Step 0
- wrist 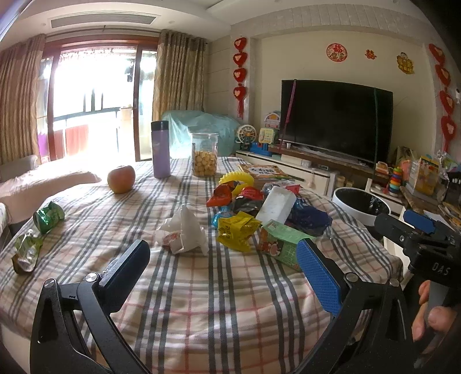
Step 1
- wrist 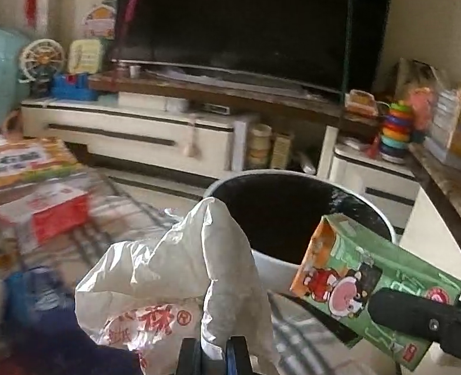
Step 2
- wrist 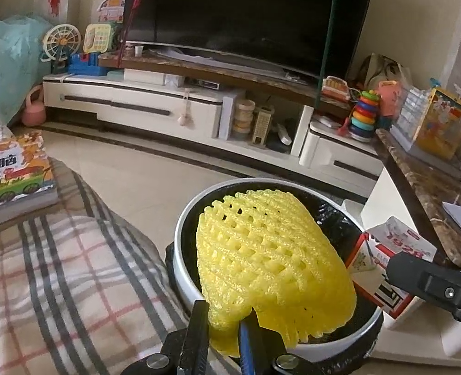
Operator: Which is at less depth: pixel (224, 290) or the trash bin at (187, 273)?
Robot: pixel (224, 290)
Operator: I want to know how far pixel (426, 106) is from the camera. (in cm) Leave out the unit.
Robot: 69.1
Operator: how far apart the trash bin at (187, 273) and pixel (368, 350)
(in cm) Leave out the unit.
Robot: 16.5
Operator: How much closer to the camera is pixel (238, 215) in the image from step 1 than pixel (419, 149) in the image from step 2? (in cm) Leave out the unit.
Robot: 33.8
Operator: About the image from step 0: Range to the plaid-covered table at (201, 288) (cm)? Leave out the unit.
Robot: 20.4
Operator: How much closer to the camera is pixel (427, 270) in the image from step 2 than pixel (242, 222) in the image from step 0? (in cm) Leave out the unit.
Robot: 16.5
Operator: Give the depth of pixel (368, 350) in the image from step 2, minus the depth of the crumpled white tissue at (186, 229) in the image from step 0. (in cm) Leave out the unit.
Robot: -6.1
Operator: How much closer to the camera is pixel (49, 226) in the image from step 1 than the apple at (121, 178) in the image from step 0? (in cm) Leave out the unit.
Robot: 16.0
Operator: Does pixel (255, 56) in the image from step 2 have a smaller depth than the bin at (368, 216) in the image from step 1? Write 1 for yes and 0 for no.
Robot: 0
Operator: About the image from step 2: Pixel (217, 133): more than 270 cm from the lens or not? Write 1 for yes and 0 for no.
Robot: 0
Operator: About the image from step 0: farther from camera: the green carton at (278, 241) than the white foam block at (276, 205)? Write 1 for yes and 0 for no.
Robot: 0
